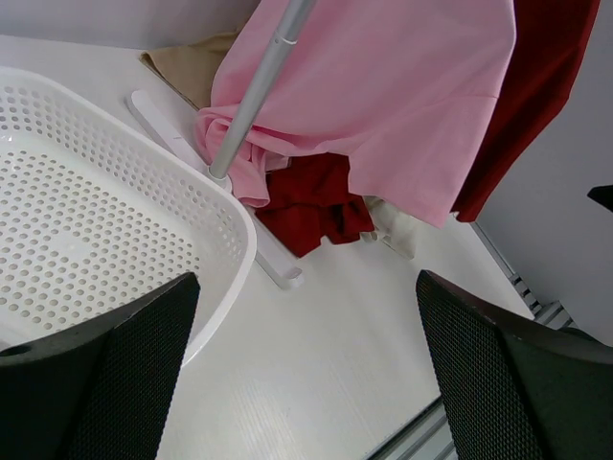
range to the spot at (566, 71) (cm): 40.1
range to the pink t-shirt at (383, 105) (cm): 41.7
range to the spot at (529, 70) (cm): 42.0
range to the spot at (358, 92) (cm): 43.1
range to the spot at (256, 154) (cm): 54.3
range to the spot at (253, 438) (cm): 39.4
